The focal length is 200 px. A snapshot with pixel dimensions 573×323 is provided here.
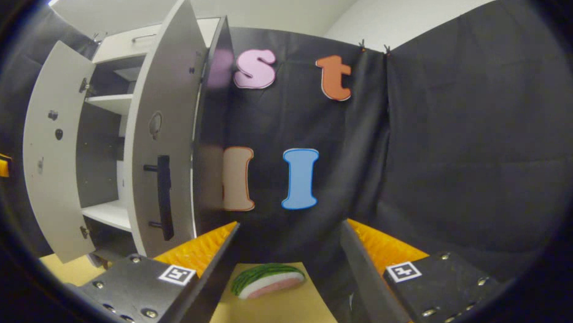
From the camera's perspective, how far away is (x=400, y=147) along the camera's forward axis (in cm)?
83.0

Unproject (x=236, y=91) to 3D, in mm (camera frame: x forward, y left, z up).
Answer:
(785, 222, 342)

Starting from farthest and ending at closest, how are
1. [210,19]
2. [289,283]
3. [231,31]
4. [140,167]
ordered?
1. [231,31]
2. [289,283]
3. [210,19]
4. [140,167]

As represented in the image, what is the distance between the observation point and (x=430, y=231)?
606mm

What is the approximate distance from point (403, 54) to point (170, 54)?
107.2 centimetres

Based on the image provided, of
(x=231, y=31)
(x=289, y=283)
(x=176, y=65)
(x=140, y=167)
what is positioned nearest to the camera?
(x=140, y=167)

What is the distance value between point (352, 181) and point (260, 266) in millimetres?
582

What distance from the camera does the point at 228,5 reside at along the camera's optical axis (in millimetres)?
1405

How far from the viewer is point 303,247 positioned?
88.4cm

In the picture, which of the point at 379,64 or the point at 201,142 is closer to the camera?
the point at 201,142

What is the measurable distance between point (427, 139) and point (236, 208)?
888 mm

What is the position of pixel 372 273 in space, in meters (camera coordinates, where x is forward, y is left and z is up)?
(0.078, -0.042, -0.066)

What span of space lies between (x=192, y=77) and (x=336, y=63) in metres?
0.76

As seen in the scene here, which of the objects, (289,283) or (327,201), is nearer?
(289,283)

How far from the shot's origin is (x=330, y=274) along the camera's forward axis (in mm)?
918

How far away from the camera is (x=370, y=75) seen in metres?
0.89

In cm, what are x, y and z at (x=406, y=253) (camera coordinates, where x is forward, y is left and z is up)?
(8.8, -6.9, -6.4)

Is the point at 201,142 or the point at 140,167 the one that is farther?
the point at 201,142

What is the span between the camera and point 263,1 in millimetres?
1394

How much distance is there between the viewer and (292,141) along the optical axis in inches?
33.16

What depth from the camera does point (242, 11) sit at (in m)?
1.54

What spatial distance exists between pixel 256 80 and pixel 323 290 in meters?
1.34

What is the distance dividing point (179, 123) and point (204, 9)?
2218mm
